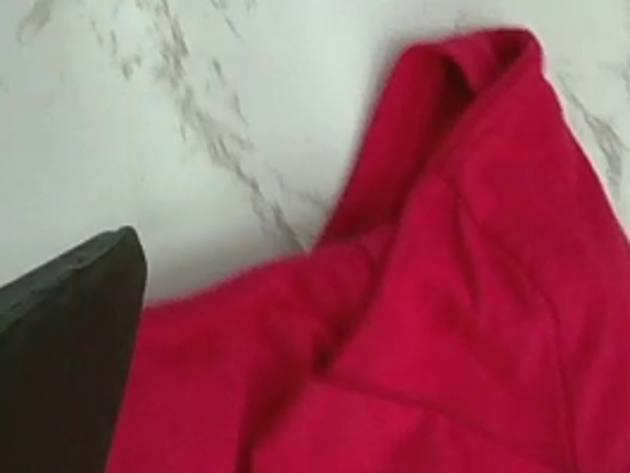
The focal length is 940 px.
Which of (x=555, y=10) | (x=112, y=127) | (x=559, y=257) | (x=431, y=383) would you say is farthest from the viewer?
(x=555, y=10)

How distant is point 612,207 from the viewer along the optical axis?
0.340m

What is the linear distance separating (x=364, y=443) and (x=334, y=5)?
13.5 centimetres

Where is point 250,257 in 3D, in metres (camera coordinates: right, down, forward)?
(-0.018, 0.006, 0.270)

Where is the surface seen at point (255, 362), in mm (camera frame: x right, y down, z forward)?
(-15, 33, 259)

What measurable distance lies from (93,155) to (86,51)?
29 millimetres

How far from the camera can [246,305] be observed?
259 mm

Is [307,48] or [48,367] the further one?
[307,48]

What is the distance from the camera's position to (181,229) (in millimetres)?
261

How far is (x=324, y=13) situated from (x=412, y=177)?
0.195 feet

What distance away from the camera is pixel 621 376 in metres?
0.322

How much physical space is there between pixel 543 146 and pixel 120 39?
0.149m

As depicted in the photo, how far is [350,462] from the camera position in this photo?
0.266 meters

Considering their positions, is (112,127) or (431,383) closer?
(112,127)

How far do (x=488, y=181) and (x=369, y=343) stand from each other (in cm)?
7.3

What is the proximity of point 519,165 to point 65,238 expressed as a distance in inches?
5.99

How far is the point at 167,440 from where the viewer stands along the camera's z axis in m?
0.244

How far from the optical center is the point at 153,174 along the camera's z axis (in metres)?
0.259

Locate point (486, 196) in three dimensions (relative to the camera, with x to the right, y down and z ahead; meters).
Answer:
(0.057, -0.013, 0.307)

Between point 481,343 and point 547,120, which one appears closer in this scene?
point 481,343

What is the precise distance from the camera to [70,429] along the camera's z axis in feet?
0.409

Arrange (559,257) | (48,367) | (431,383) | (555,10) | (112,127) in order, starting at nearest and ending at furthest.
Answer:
1. (48,367)
2. (112,127)
3. (431,383)
4. (559,257)
5. (555,10)

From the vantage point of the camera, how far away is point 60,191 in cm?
24.7
